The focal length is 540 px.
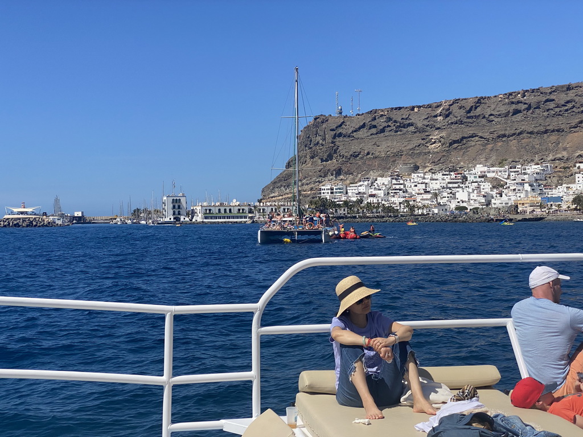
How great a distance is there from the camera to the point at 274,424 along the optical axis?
254 cm

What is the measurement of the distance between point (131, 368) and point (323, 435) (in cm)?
606

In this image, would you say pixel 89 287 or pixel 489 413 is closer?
pixel 489 413

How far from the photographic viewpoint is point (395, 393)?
2742 millimetres

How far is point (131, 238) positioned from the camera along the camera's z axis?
74.6 meters

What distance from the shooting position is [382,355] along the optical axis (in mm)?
2605

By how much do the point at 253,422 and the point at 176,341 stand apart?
7.19 metres

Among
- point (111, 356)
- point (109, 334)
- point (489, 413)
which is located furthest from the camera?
point (109, 334)

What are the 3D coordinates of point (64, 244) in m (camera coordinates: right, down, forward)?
(-25.93, 2.95, 61.09)

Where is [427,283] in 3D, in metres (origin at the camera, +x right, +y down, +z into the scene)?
(4.04, 1.92, 15.89)

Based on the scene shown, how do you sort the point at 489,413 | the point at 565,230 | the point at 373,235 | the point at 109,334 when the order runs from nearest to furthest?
the point at 489,413
the point at 109,334
the point at 373,235
the point at 565,230

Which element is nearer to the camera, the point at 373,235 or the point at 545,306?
the point at 545,306

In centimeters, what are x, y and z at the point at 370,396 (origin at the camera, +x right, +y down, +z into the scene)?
(39, 86, 260)

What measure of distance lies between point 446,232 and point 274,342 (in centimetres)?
6968

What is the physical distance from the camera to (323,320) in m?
11.4

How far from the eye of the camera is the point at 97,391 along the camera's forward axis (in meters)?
6.27

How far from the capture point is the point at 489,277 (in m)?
16.6

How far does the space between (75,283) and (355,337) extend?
2232 cm

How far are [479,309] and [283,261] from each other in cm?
2131

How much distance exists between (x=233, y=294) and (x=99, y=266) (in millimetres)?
16600

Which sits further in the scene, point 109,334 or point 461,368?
point 109,334

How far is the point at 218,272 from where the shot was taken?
25.3 metres

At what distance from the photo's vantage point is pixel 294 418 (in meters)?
2.84
